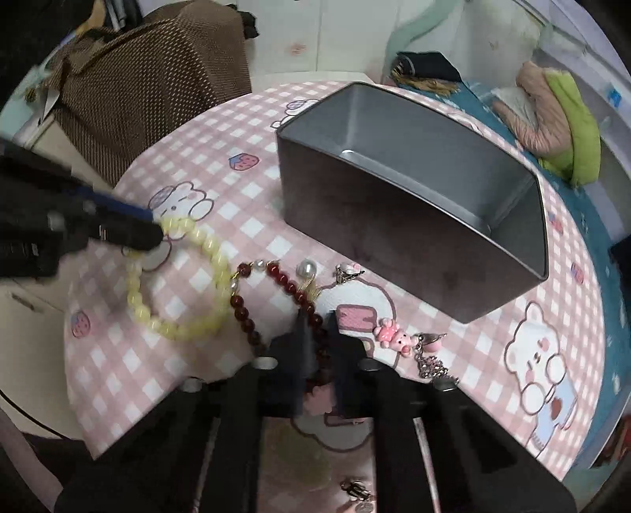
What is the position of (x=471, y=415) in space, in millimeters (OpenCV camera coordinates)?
(46, 47, 49)

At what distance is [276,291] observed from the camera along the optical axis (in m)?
0.135

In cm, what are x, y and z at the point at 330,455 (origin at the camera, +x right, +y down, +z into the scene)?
(0.8, 10.1, 9.3)

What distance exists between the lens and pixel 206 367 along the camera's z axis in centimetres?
11.2

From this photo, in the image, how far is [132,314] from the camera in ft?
0.399

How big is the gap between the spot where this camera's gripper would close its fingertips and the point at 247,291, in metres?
0.043

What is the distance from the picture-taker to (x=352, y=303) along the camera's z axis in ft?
0.436

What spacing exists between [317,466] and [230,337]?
84 millimetres

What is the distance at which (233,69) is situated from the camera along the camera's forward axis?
573 millimetres

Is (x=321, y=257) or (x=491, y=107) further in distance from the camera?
(x=491, y=107)

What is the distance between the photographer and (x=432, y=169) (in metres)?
0.161

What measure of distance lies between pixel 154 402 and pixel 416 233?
163mm

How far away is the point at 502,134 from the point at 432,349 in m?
1.245

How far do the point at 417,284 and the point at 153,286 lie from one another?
16.1cm

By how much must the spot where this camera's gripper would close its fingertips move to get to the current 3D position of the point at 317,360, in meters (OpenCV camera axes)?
(0.000, 0.016, -0.015)

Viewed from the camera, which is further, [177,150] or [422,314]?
[177,150]

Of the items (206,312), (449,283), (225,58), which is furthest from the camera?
(225,58)

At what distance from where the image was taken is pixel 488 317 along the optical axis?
12.9cm

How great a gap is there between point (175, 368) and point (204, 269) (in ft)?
0.208

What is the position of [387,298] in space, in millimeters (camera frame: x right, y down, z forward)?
(42, 24, 135)

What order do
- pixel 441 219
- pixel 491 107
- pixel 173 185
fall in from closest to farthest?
pixel 441 219 < pixel 173 185 < pixel 491 107

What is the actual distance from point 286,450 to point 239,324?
7.3 cm

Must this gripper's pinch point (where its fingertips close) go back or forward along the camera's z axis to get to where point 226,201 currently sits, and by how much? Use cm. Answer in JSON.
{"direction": "forward", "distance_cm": 3.6}

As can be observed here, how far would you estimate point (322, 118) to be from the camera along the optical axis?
0.420 ft

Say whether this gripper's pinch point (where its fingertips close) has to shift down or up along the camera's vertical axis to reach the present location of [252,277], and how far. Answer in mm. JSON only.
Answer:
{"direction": "up", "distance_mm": 24}

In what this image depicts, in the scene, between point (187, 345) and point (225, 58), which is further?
point (225, 58)

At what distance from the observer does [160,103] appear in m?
0.401
